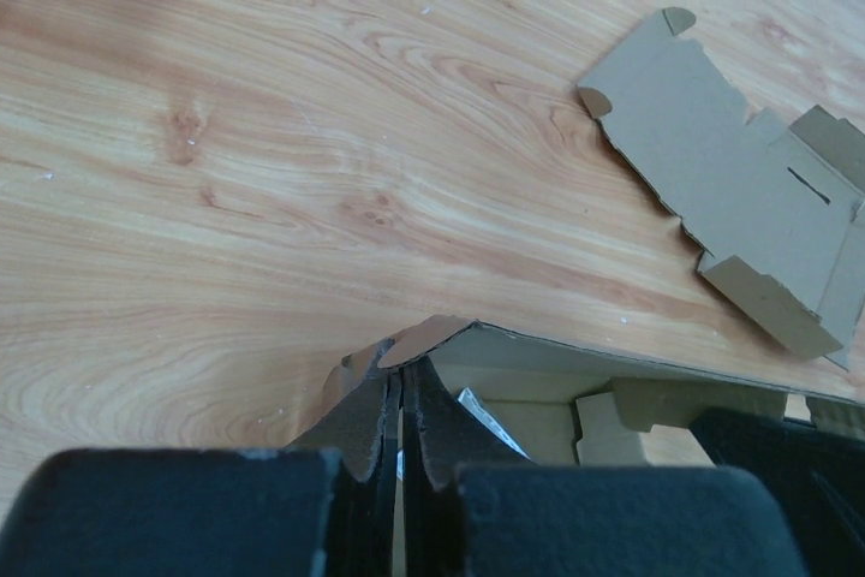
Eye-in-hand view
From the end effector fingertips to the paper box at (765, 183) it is 34.6 cm.
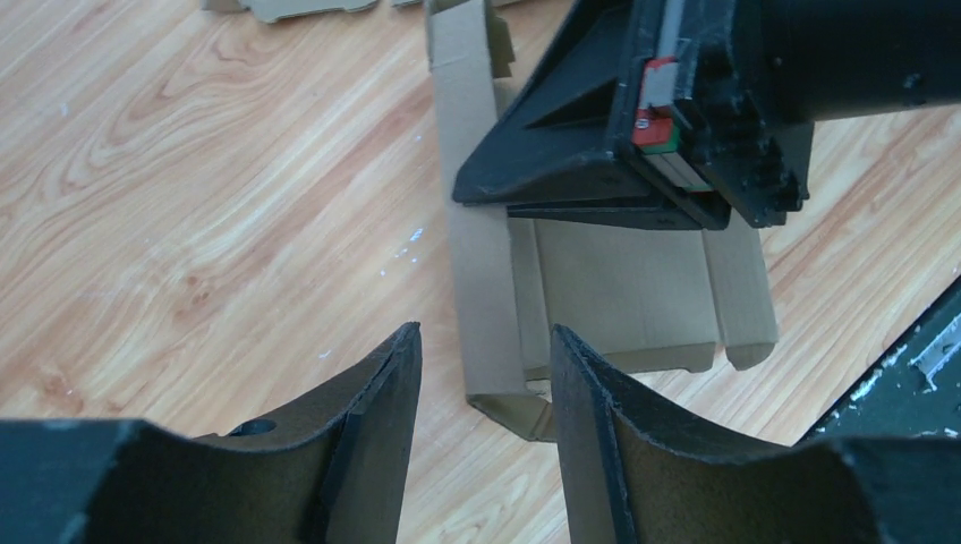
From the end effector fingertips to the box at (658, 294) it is 13.7 cm.
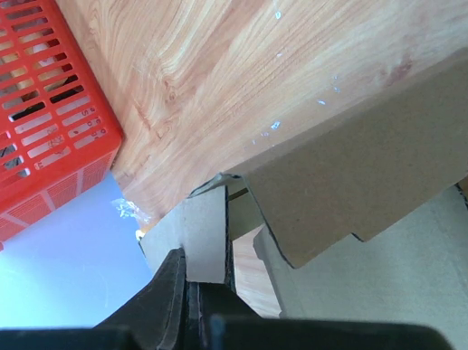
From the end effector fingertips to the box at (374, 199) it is 7.9 cm.
